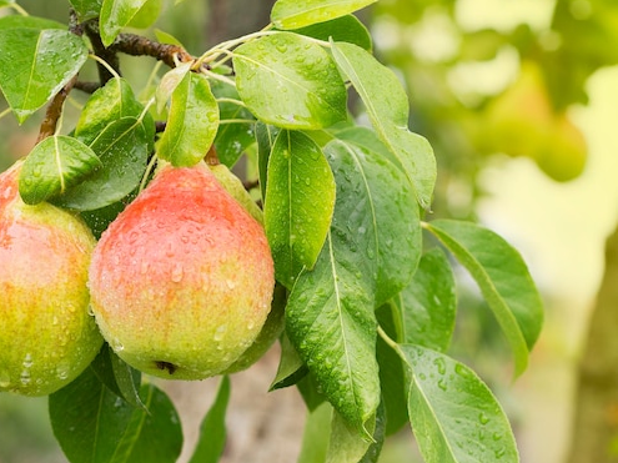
[request] What distance separates the green leaf located at x=338, y=318 from the camera?
A: 10.4 cm
B: 18.5 cm
C: 58.4 cm
D: 32.9 cm
[reply] C
[request] How far from point x=500, y=429 is the green leaf located at x=338, y=318?
A: 9.4 cm
B: 17.2 cm
C: 31.4 cm
[reply] A
[request] Quick one: depth of the ripe pear located at x=10, y=293?
A: 109.5 cm
B: 57.5 cm
C: 30.2 cm
[reply] B
[request] the depth at the fruit cluster located at x=99, y=288?
A: 40.0 cm
B: 117.1 cm
C: 81.9 cm
D: 57.2 cm
[reply] D
